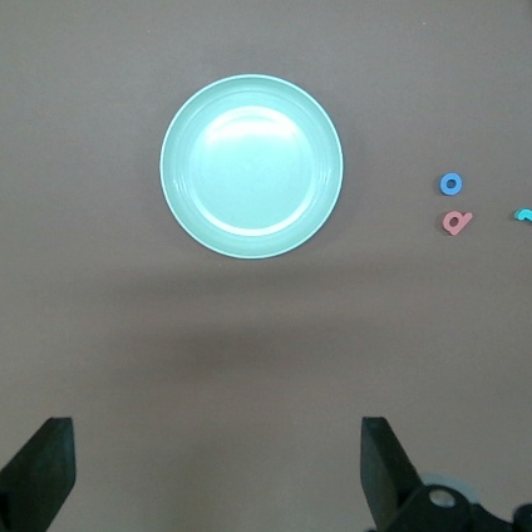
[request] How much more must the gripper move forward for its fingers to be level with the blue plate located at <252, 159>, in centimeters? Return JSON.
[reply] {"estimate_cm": 39.3}
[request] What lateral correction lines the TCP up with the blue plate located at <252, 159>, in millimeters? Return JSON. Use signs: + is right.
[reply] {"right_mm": 13}
